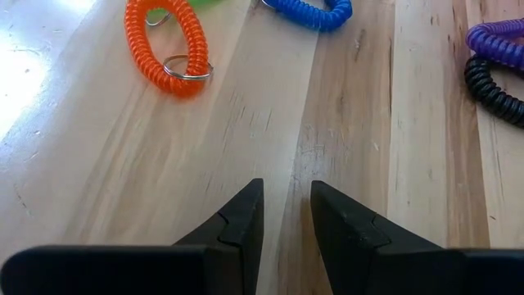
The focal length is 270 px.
Question: In image coordinates where x increases rightward, what sign, positive or negative, does the horizontal displacement from the orange coil located at [168, 41] to the blue coil located at [315, 12] have? Format: JSON
Answer: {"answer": "positive"}

Question: To approach the blue coil located at [315, 12] from the side away from the orange coil located at [168, 41], do I come in from the left or right, in the camera view? Format: JSON
Answer: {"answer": "right"}

